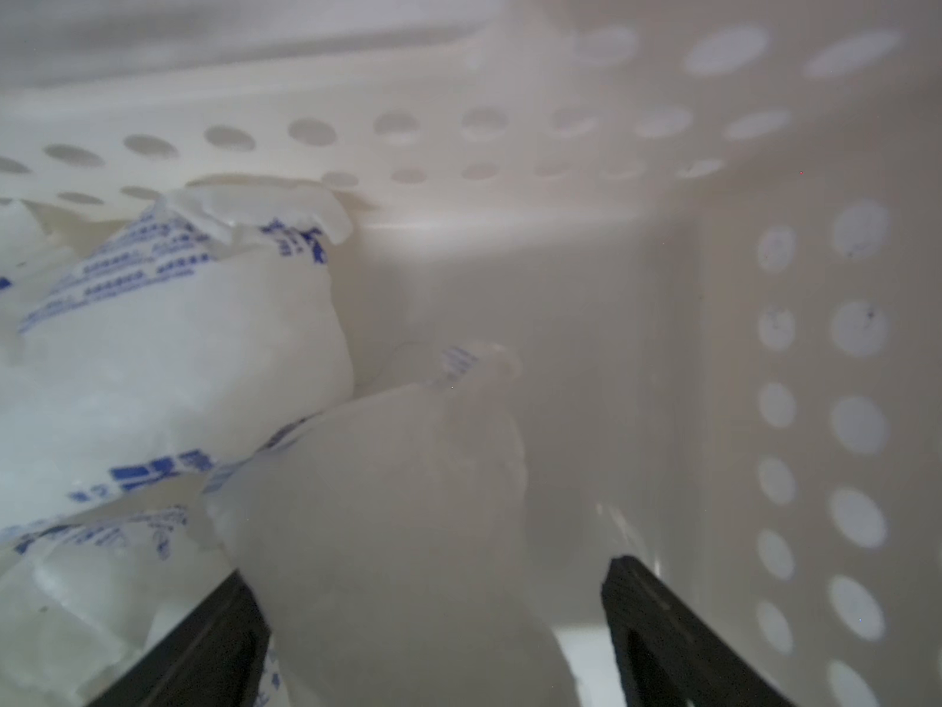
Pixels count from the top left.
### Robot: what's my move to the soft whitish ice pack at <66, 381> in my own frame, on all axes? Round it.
The soft whitish ice pack at <66, 381> is 7 centimeters left, 5 centimeters up and 0 centimeters forward.

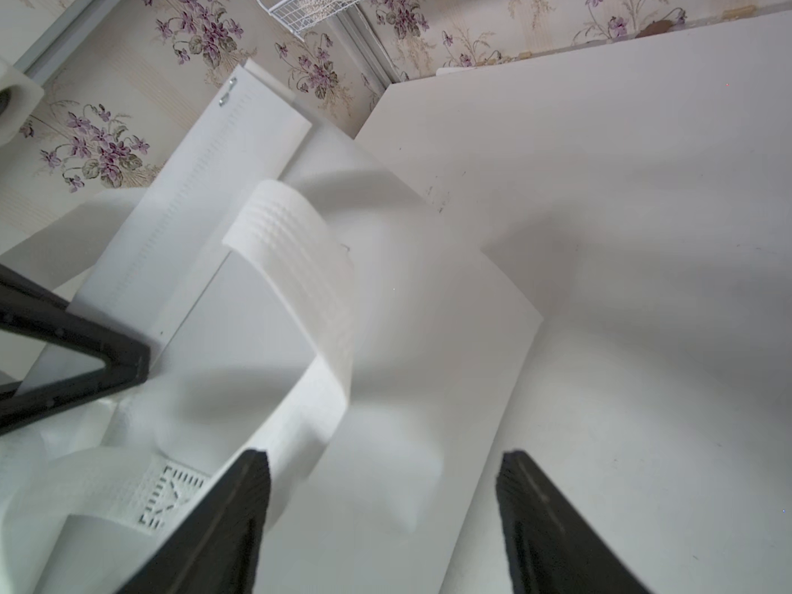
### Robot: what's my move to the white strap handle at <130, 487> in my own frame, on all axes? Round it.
The white strap handle at <130, 487> is 9 centimeters left, 5 centimeters down and 3 centimeters forward.

